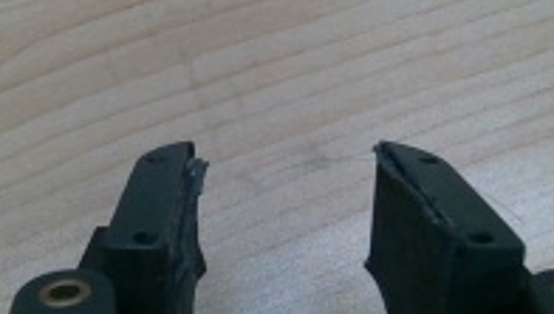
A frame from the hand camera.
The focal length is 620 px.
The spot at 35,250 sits 5.3 in from the camera.
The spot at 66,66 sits 6.1 in from the camera.
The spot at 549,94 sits 6.2 in from the camera.
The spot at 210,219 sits 5.5 in from the camera.
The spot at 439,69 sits 6.3 in from the camera.
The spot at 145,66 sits 6.2 in from the camera.
